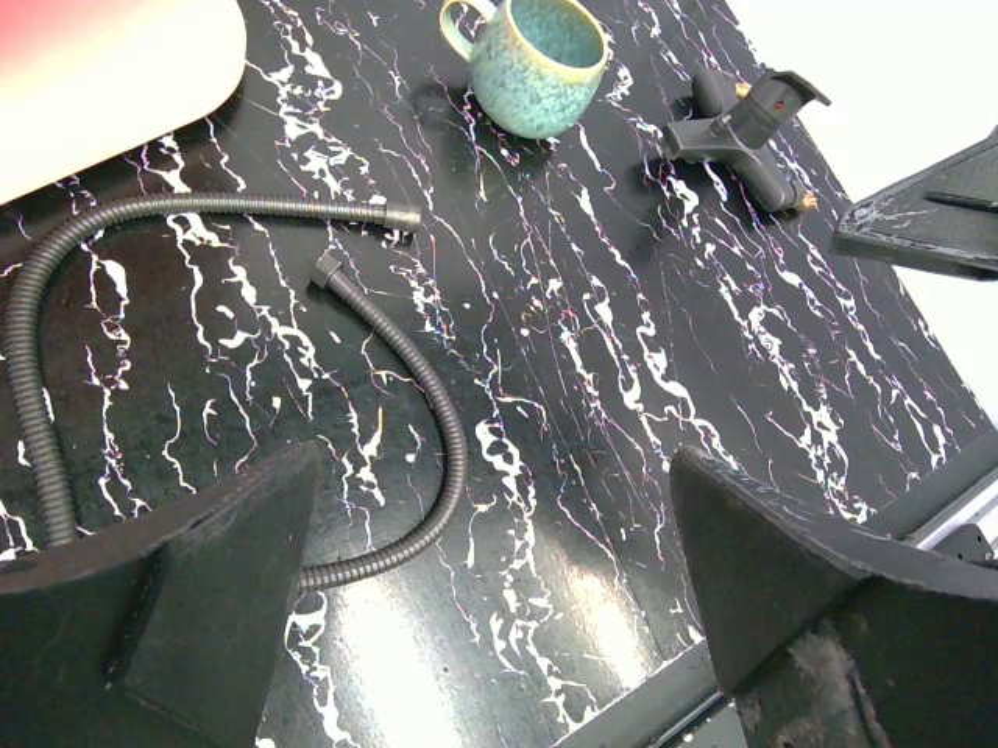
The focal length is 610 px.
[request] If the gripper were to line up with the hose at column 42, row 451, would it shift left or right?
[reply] Relative to my fingers, the hose at column 42, row 451 is on my left.
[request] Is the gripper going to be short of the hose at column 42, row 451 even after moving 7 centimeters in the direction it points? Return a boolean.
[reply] True
